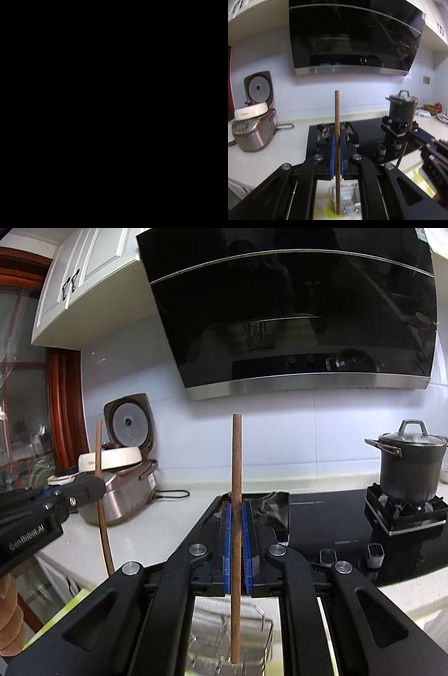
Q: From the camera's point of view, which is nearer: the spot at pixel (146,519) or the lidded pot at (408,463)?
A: The closer one is the lidded pot at (408,463).
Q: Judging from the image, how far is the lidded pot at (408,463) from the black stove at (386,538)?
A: Looks like 0.18 m.
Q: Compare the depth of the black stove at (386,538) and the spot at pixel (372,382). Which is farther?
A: Farther: the spot at pixel (372,382)
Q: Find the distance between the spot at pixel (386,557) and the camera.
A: Its depth is about 0.30 m.
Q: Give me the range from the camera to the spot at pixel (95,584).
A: It's about 0.35 m away.
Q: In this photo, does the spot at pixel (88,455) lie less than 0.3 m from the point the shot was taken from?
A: Nope.
